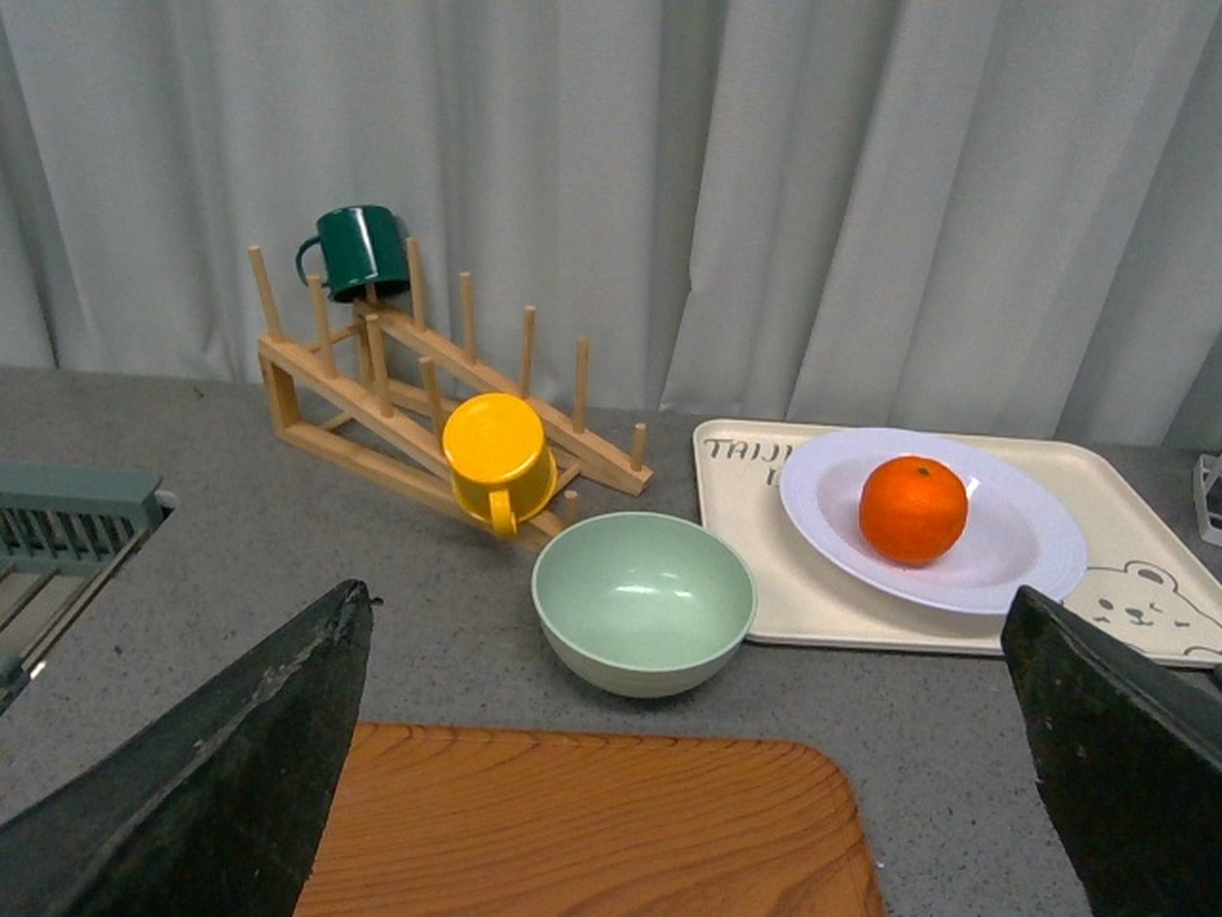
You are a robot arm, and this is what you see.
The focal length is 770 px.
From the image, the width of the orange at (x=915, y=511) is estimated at 7.3 centimeters.
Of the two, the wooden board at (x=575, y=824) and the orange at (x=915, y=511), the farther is the orange.
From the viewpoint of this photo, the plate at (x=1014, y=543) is 60.1 centimeters away.
